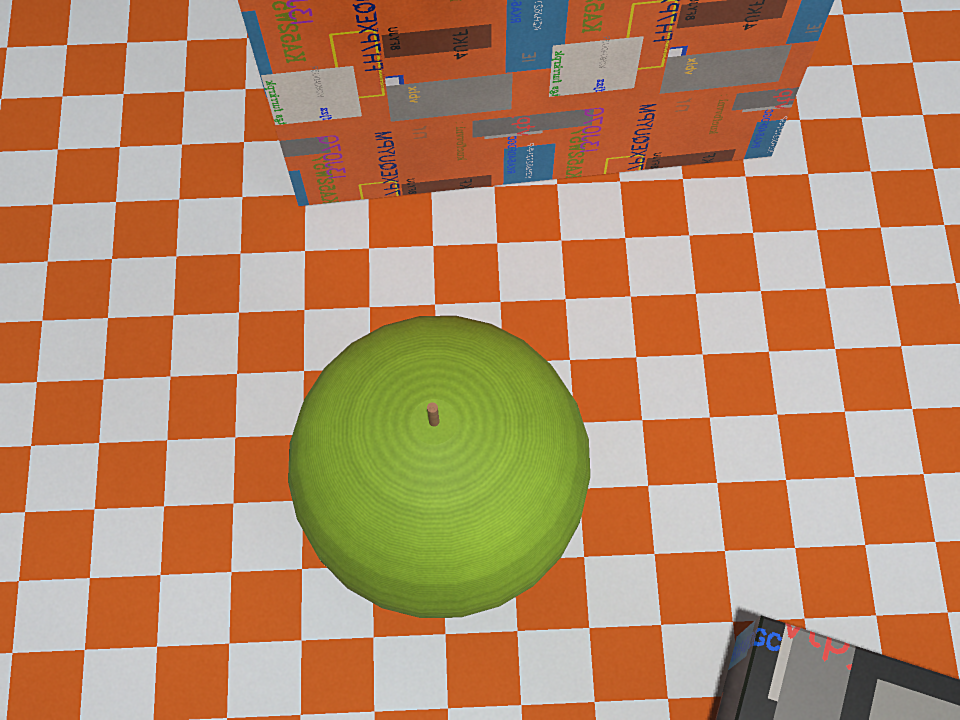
How far is pixel column 216, row 358 from where the picture was taken? (Unit: centimeters)
38.6 cm.
how far away is pixel column 381, row 499 from the camera in this shot
(Unit: centimeters)
30.0 cm.
What's the depth to pixel column 845, row 16? (Unit: centimeters)
43.0 cm.
